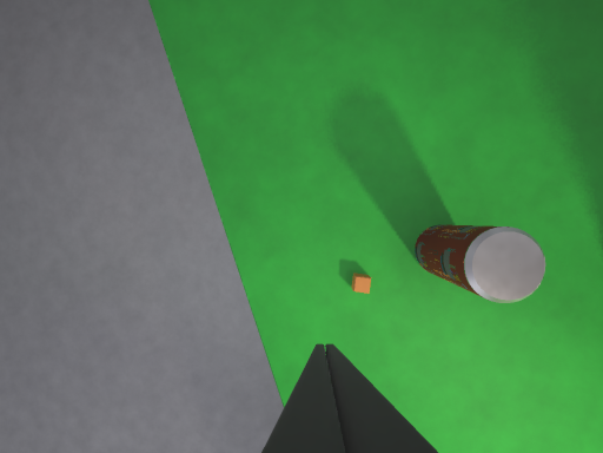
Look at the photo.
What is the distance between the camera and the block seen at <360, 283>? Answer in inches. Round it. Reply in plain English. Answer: 13 inches, roughly.
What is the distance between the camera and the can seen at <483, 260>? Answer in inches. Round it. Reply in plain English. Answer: 8 inches, roughly.
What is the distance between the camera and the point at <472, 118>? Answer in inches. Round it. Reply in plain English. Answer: 13 inches, roughly.
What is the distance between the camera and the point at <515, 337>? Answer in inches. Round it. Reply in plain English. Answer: 13 inches, roughly.
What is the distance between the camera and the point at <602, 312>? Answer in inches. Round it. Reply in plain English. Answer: 13 inches, roughly.
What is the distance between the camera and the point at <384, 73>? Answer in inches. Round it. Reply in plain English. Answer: 13 inches, roughly.
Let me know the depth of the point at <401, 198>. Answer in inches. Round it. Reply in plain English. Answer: Close to 13 inches.
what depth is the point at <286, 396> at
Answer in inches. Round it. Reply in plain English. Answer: It's roughly 14 inches from the lens.
